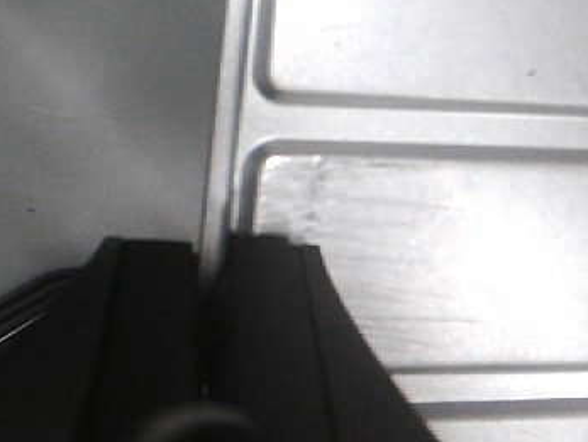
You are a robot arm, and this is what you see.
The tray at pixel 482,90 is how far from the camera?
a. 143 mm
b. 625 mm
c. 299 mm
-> a
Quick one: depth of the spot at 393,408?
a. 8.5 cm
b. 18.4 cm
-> a
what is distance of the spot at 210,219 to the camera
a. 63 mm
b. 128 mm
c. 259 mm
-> b
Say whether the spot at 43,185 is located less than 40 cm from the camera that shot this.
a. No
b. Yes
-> a
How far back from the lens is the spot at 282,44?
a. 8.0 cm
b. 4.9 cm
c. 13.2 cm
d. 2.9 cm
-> c
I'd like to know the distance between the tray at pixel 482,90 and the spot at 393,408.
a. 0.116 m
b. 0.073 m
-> b
